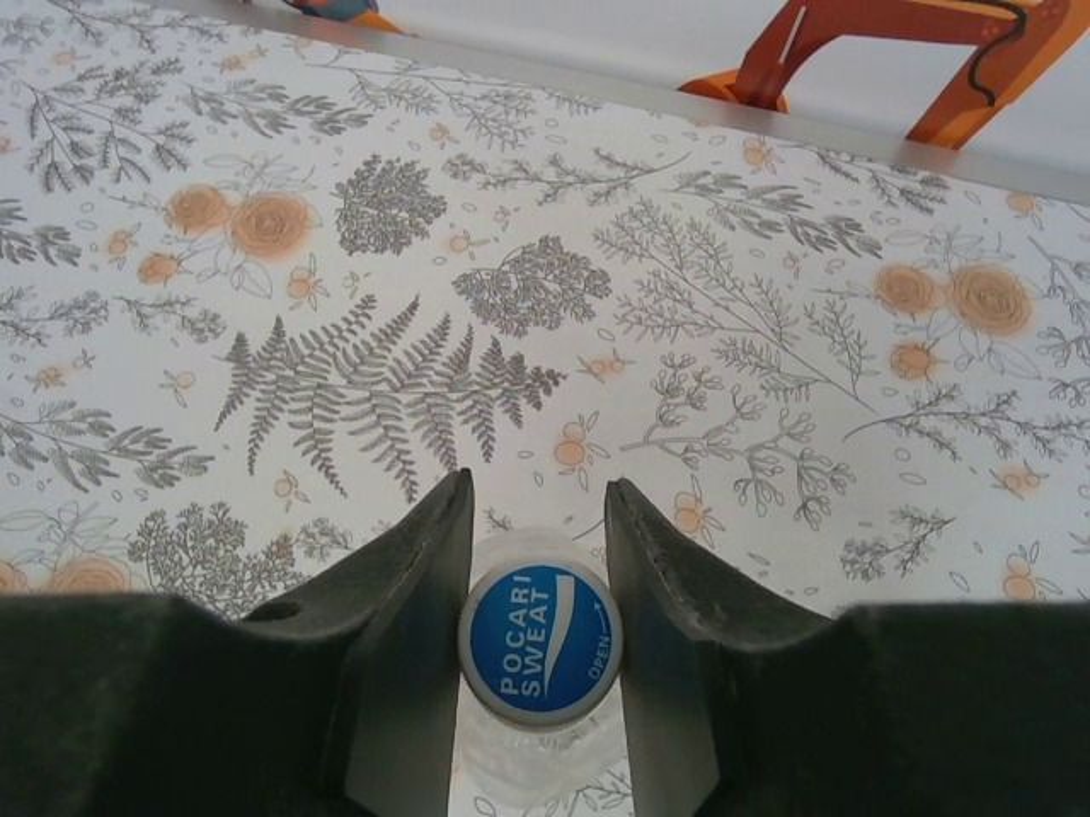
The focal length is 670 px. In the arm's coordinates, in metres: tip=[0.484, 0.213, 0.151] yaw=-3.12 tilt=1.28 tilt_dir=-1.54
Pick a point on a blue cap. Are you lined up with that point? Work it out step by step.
Blue cap: at (539, 628)
Going straight down, the gripper lands at: (548, 585)
Offset right in the image ~ 0.000 m
Offset up in the image ~ -0.032 m
Image right, in the arm's axes = (cos(yaw), sin(yaw)) = (cos(-3.12), sin(-3.12)) = (-1.000, -0.022)
Image up, in the arm's axes = (-sin(yaw), cos(yaw)) = (0.022, -1.000)
Move = offset right * image right + offset up * image up = 0.000 * (-1.000, -0.022) + (-0.032) * (0.022, -1.000) = (-0.001, 0.032) m
Goal = tip + move = (0.484, 0.213) + (-0.001, 0.032) = (0.483, 0.245) m
Distance to move = sqrt((-0.001)**2 + 0.032**2) = 0.032 m
Lined up (within 0.02 m)? 0.032 >= 0.02, so no
